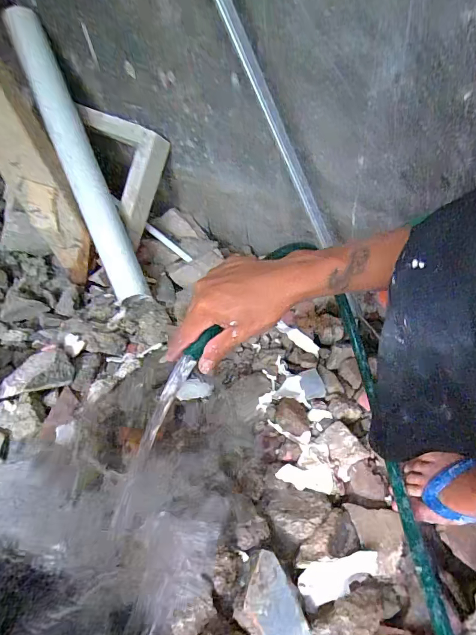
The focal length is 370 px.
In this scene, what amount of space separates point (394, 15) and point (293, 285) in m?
0.568

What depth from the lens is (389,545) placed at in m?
0.449

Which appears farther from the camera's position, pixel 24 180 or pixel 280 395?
pixel 24 180

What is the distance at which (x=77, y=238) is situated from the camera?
100.4 cm

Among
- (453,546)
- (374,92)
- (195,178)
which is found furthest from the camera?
(195,178)

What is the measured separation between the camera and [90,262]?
1028 mm

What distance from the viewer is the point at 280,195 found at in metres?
0.921

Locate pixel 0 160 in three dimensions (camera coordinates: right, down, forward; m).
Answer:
(-0.531, -0.349, 0.946)

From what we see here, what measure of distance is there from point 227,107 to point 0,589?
952 millimetres

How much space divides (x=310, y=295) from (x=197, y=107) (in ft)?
2.513

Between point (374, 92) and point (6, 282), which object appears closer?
point (374, 92)

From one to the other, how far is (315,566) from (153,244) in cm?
90.1

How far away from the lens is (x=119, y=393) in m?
0.735

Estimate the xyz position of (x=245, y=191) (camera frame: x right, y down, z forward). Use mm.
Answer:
(25, -315, 987)

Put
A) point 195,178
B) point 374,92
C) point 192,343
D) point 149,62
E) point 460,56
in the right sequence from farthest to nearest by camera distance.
point 195,178, point 149,62, point 374,92, point 460,56, point 192,343

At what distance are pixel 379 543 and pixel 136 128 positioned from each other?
3.360ft

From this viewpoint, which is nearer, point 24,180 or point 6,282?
point 24,180

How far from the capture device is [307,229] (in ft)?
3.103

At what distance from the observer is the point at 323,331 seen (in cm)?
74.1

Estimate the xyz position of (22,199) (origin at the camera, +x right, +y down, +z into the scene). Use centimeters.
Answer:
(-51.0, -27.8, 98.7)

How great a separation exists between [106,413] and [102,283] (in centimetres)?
43.8

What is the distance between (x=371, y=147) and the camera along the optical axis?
71.7cm

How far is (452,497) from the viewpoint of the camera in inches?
17.07
